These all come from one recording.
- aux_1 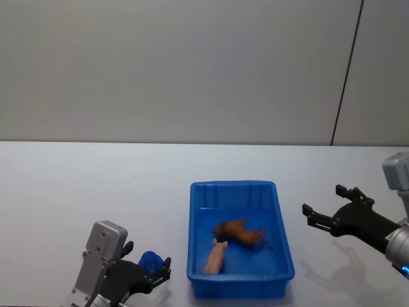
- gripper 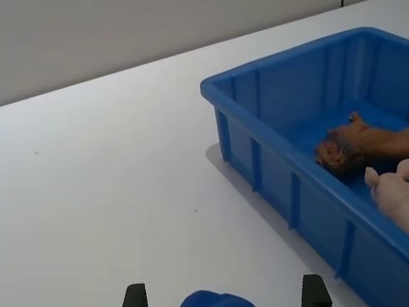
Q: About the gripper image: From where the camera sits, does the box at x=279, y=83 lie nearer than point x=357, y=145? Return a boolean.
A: false
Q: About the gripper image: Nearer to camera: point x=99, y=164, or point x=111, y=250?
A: Comparing point x=99, y=164 with point x=111, y=250, the nearer to the camera is point x=111, y=250.
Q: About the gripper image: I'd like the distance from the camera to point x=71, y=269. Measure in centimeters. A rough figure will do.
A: Point x=71, y=269 appears at a camera distance of 25cm.
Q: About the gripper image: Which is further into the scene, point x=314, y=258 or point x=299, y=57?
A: Of point x=314, y=258 and point x=299, y=57, the more distant from the viewpoint is point x=299, y=57.
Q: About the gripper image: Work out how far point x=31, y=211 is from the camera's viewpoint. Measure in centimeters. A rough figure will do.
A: Measured from the camera, point x=31, y=211 is 29cm away.
